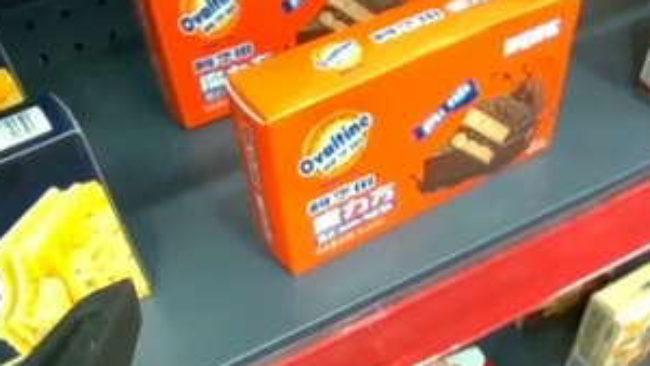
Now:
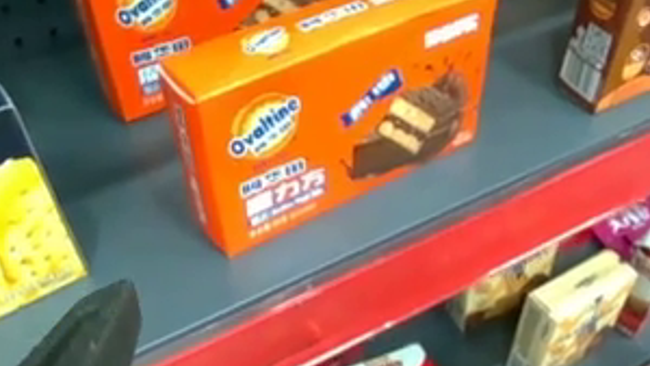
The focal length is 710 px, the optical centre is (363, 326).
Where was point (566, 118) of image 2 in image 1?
[646, 121]
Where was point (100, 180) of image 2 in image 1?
[161, 193]
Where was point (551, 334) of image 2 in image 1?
[615, 337]
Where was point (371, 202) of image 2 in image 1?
[441, 215]
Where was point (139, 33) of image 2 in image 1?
[202, 40]
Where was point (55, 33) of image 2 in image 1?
[115, 37]
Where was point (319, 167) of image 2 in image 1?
[389, 183]
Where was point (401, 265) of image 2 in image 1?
[473, 283]
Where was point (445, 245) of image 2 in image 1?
[518, 262]
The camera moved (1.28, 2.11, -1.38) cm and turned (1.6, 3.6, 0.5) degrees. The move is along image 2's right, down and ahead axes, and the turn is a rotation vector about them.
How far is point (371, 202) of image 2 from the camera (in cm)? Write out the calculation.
In image 1: (441, 215)
Lens distortion: small
Without the rotation = (441, 215) rotated by (-1.6, -3.6, -0.5) degrees = (395, 235)
Shift in y = 235 - 202 = 33 px
Pixels from centre = 235 - 326 = -91 px
Depth = (focal length * move down - pixels from centre * move ahead) / shift = (710 * 2.11 - (-91) * (-1.38)) / 33 = (1498.1 - 125.58) / 33 = 1372.52 / 33 = 41.6 cm
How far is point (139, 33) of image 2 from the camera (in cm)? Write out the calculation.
In image 1: (202, 40)
Lens distortion: small
Without the rotation = (202, 40) rotated by (-1.6, -3.6, -0.5) degrees = (154, 60)
Shift in y = 60 - 33 = 27 px
Pixels from centre = 60 - 326 = -266 px
Depth = (focal length * move down - pixels from centre * move ahead) / shift = (710 * 2.11 - (-266) * (-1.38)) / 27 = (1498.1 - 367.08) / 27 = 1131.02 / 27 = 41.9 cm
